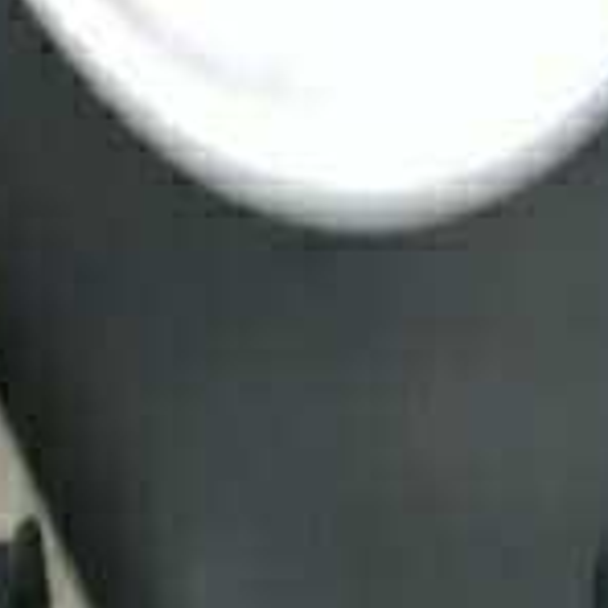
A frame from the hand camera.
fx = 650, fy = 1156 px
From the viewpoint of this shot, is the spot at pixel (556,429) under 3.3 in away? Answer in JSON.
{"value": false}
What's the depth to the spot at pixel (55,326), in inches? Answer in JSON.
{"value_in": 5.9}
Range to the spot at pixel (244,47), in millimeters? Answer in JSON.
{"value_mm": 140}
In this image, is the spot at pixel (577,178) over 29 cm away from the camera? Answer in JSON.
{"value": false}
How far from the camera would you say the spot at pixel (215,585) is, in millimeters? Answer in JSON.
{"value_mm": 162}
